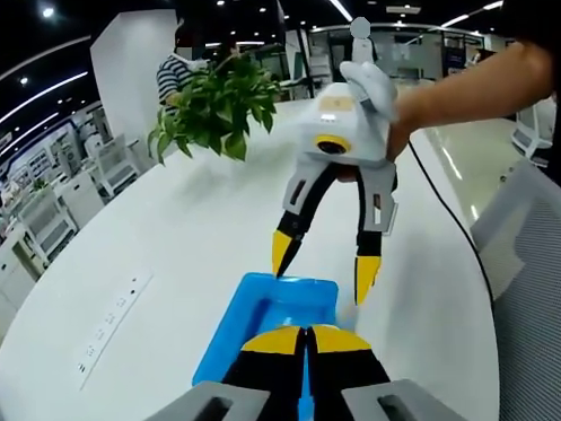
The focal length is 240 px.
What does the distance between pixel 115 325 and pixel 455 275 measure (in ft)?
1.865

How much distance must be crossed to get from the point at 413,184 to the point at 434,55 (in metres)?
5.936

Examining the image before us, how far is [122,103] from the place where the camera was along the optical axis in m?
2.495

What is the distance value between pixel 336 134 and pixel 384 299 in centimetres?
22.8

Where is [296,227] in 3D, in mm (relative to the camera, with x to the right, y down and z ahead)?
(15, 16, 231)

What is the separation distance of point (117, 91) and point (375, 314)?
3628mm

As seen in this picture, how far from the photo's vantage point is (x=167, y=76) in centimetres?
113.7

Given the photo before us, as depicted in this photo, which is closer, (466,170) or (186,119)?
(186,119)

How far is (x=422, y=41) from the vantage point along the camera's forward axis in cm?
378.7

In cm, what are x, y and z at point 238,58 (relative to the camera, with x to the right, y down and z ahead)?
(-12.1, -40.6, 53.7)

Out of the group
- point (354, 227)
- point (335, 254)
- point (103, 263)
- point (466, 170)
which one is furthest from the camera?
point (466, 170)

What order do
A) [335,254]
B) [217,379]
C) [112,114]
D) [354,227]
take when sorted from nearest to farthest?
1. [217,379]
2. [335,254]
3. [354,227]
4. [112,114]

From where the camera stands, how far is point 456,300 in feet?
0.774

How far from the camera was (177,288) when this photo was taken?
373 mm

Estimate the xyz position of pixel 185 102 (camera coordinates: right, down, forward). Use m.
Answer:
(-0.267, -0.298, 0.574)

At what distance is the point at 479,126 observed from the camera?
275.8 cm

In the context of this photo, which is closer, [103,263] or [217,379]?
[217,379]

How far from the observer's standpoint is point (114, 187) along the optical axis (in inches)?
83.08

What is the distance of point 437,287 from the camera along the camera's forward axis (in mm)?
263

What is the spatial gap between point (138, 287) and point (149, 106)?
3060 millimetres

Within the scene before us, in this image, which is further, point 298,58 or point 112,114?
point 112,114

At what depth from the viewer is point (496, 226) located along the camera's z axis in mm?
275

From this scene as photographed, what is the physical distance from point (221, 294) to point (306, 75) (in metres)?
1.883
